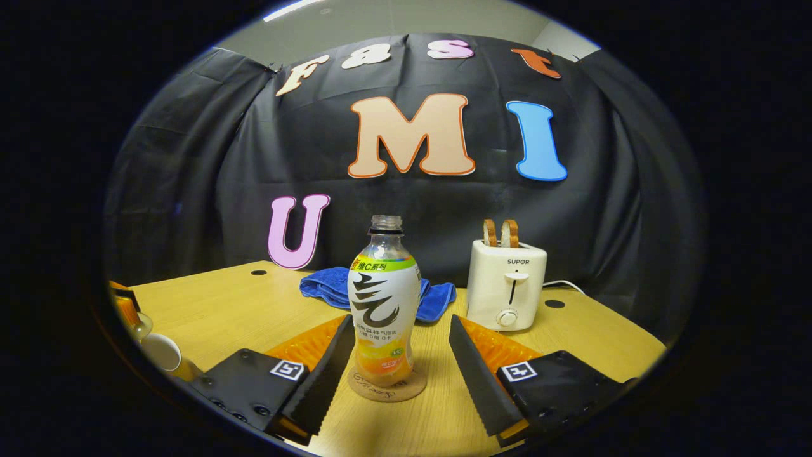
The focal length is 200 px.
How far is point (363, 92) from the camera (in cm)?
55.3
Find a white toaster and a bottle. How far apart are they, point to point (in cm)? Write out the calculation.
White toaster: at (505, 273), depth ≈ 29.1 cm
Bottle: at (384, 271), depth ≈ 15.6 cm
Gap across the image ≈ 18.0 cm
Depth gap = 29.1 − 15.6 = 13.5 cm
Straight-line distance = √(gap across the image² + depth gap²) = √(18.0² + 13.5²) = 22.5 cm
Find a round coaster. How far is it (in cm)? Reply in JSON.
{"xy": [415, 383], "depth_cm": 18.1}
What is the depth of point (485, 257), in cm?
32.0
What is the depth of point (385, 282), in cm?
15.4
